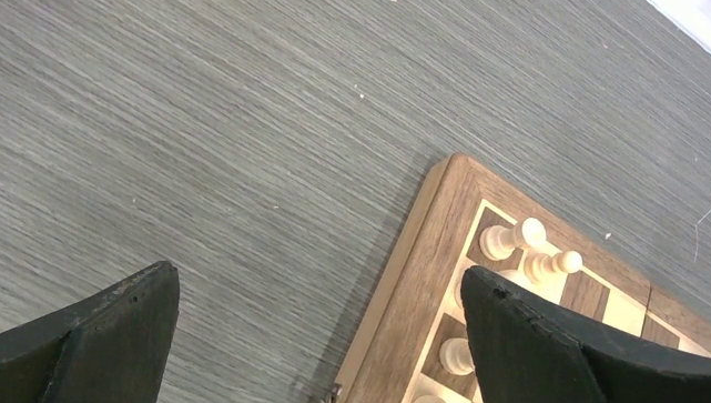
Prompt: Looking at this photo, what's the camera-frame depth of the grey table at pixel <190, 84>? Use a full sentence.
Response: The estimated depth of the grey table at pixel <190, 84> from the camera is 23.2 cm.

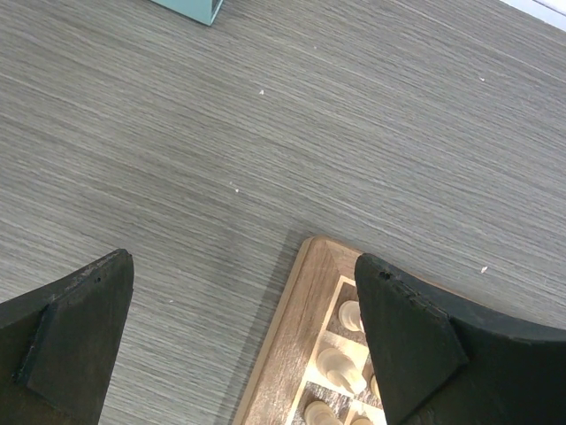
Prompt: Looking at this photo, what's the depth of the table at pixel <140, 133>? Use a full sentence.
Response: The estimated depth of the table at pixel <140, 133> from the camera is 24.4 cm.

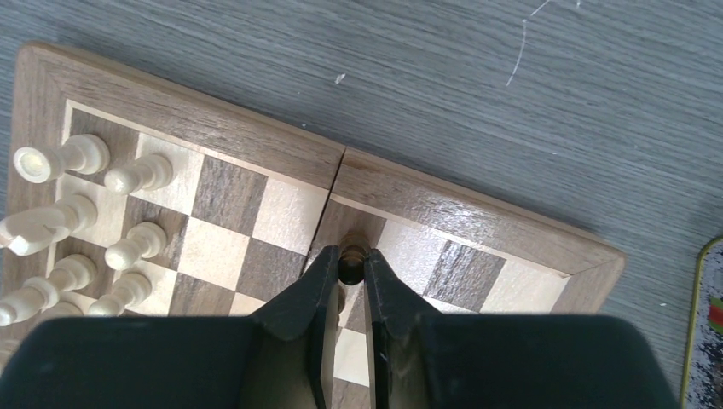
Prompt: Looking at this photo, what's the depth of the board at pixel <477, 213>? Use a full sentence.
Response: The estimated depth of the board at pixel <477, 213> from the camera is 16.6 cm.

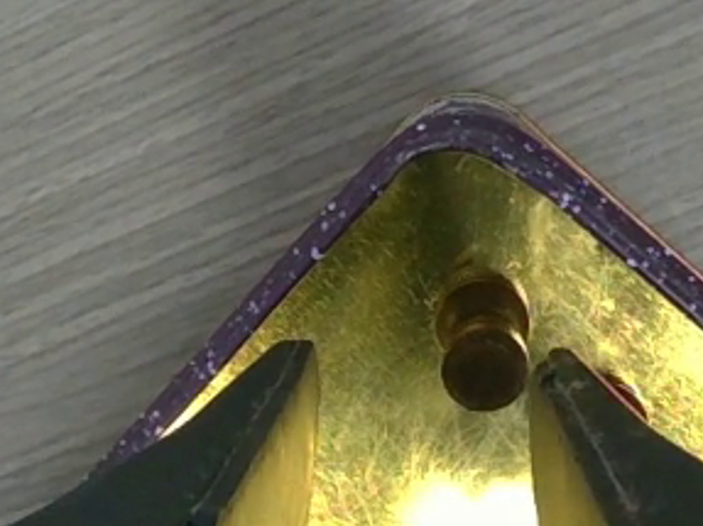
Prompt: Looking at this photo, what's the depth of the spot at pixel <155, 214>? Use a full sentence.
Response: The estimated depth of the spot at pixel <155, 214> from the camera is 20.2 cm.

